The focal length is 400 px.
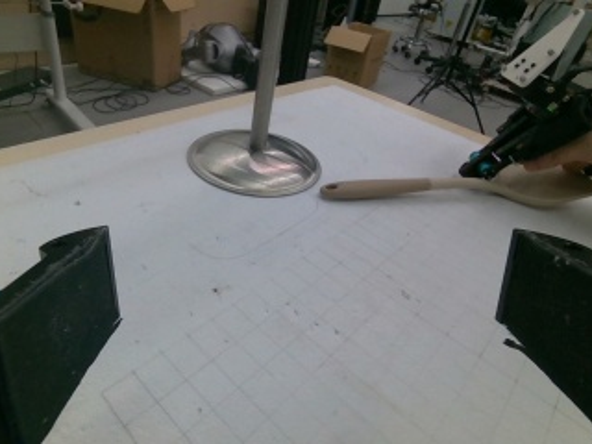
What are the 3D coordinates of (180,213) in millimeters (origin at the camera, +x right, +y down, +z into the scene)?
(-104, -7, 353)

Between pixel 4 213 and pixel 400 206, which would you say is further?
pixel 400 206

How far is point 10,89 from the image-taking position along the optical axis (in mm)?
1809

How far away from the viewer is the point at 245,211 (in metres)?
0.375

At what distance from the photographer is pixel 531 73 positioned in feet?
1.341

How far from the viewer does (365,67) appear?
2.749 metres

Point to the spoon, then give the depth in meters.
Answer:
(393,185), 0.434 meters

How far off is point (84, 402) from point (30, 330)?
0.184 metres

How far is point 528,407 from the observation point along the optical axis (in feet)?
0.853

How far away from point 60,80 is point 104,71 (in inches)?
20.80

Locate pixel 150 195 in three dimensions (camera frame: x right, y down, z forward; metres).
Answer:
(-0.137, -0.025, 0.368)

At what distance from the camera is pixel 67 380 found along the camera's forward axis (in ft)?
0.214

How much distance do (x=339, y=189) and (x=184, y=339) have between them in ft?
0.750

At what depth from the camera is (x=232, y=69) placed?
2.534m

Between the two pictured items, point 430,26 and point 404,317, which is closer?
point 404,317

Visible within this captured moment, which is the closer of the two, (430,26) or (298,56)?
(298,56)

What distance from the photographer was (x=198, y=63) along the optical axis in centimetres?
259.8

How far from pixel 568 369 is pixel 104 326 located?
0.090 m
